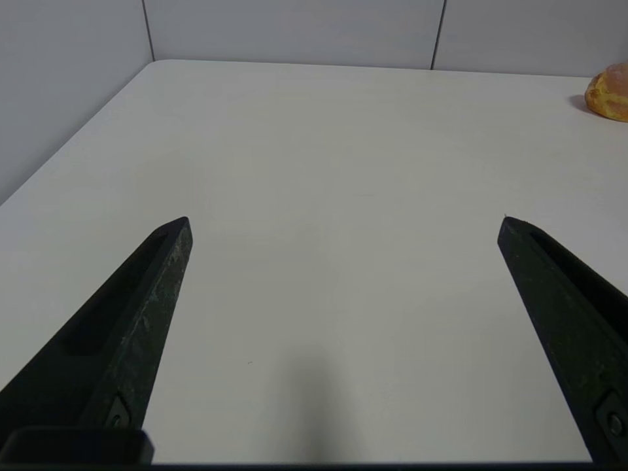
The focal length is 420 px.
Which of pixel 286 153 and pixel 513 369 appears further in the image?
pixel 286 153

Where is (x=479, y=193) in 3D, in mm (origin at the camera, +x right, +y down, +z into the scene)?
(144, -36, 369)

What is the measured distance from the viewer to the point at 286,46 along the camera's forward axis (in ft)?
1.960

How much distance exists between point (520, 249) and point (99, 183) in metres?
0.354

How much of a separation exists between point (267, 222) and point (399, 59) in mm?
397

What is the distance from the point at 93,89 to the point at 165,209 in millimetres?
230

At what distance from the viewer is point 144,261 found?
0.330ft

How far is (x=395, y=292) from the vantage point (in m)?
0.281

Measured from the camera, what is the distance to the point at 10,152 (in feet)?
1.173

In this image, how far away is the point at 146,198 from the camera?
35.1 centimetres

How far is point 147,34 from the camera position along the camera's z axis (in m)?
0.582

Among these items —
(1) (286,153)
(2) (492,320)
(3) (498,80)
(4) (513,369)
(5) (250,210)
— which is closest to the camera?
(4) (513,369)

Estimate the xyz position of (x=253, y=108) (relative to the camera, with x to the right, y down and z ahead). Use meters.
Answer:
(-0.070, -0.146, 0.486)

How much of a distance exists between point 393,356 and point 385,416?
0.121 ft

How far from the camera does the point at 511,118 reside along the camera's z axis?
48.6cm

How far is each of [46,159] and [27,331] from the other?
22.3cm

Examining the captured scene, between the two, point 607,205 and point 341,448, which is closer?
point 341,448

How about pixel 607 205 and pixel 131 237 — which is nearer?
pixel 131 237

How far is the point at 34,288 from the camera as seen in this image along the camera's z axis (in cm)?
27.2

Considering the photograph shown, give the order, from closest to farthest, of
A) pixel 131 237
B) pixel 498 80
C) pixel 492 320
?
pixel 492 320
pixel 131 237
pixel 498 80

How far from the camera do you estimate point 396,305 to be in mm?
272

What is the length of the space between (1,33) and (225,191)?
0.725ft

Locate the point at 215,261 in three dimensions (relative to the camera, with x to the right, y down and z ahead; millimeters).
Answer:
(-69, 18, 297)
